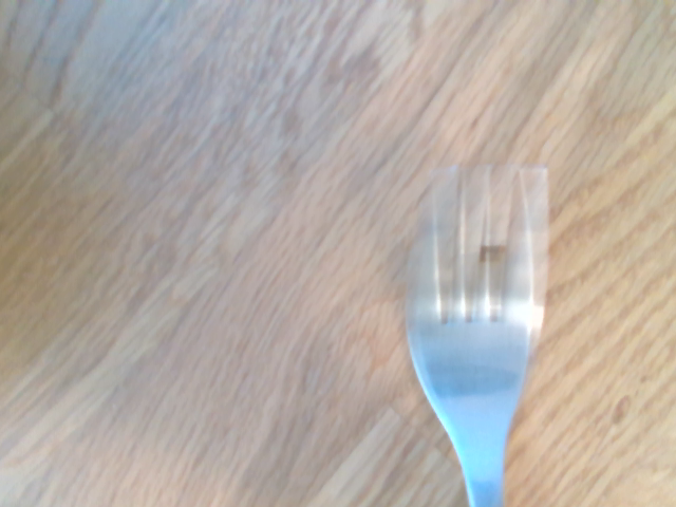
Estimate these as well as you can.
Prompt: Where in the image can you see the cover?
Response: no cover in this image

